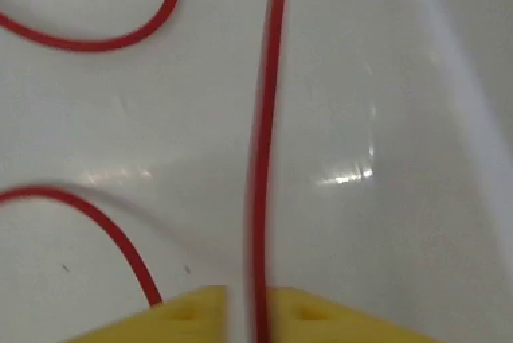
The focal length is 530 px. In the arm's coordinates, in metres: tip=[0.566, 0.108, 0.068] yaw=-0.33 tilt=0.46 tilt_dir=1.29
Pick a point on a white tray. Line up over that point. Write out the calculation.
White tray: at (437, 198)
Spot straight below the gripper: (251, 246)
Offset right in the picture ≈ 0.050 m
Offset up in the picture ≈ 0.013 m
Picture right, in the arm's axes = (cos(yaw), sin(yaw)) = (cos(-0.33), sin(-0.33)) = (0.946, -0.324)
Picture up, in the arm's axes = (-sin(yaw), cos(yaw)) = (0.324, 0.946)
Move = offset right · picture right + offset up · picture up = 0.050 · (0.946, -0.324) + 0.013 · (0.324, 0.946) = (0.052, -0.004) m
New position = tip + move = (0.566, 0.108) + (0.052, -0.004) = (0.618, 0.104) m
Distance to move = √(0.052² + (-0.004)²) = 0.052 m
Lined up before the move (within 0.02 m)? 0.052 ≥ 0.02, so no
